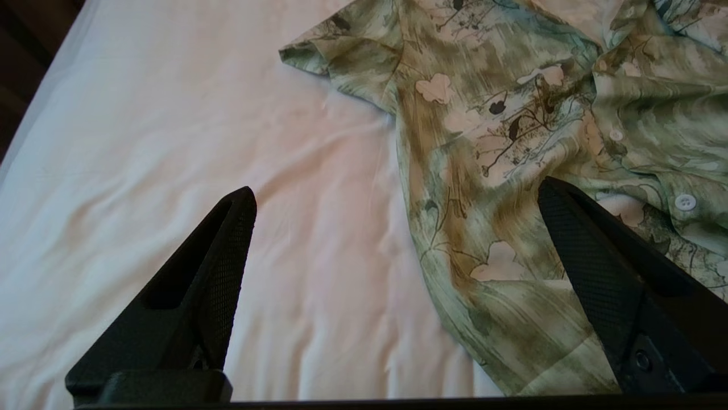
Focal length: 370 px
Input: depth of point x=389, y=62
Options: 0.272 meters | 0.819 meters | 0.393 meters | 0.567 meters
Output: 0.393 meters
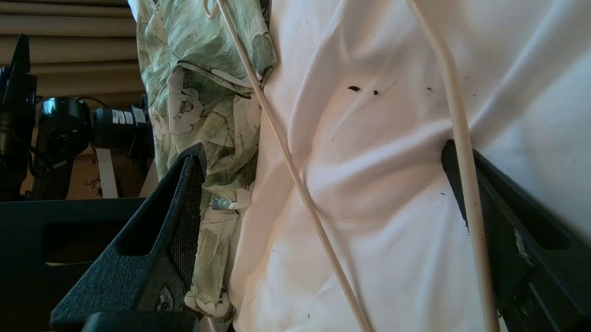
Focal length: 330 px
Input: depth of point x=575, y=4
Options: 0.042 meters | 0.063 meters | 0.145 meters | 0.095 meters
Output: 0.063 meters
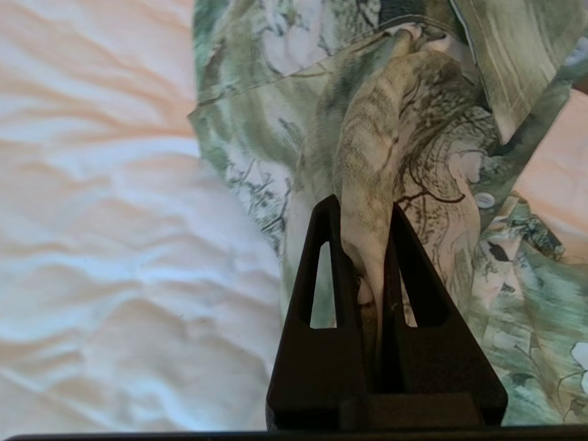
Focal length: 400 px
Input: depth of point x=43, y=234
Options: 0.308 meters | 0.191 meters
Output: 0.308 meters
